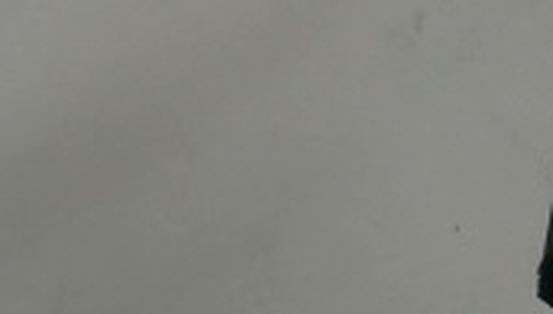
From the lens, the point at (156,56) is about 22.0 centimetres away.
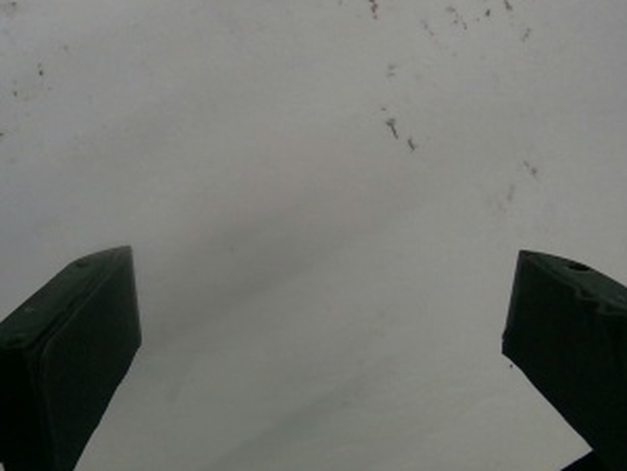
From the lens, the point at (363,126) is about 17.1 centimetres away.
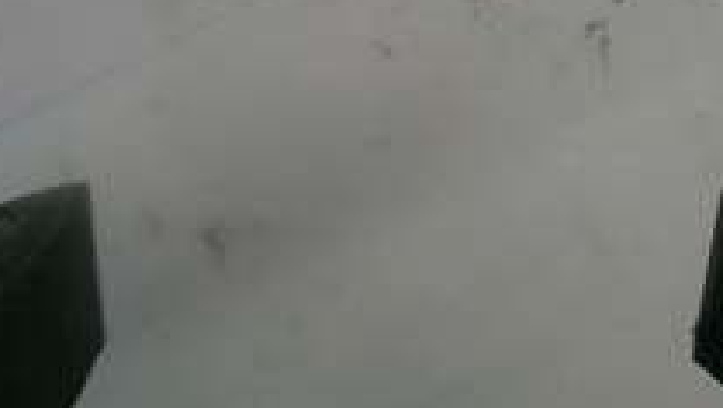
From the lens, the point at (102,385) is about 15.7 centimetres away.
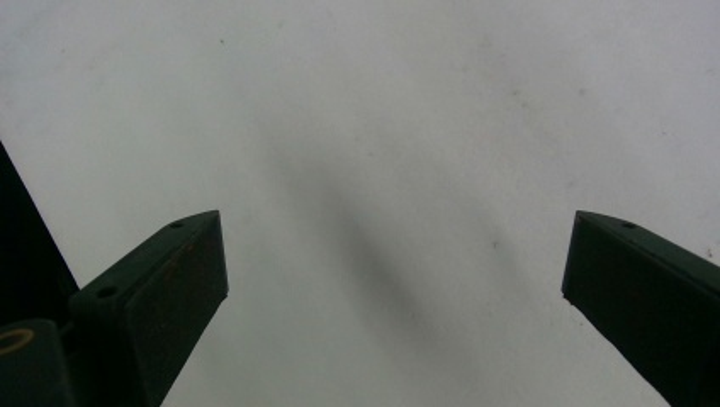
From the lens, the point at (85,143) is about 16.5 centimetres away.
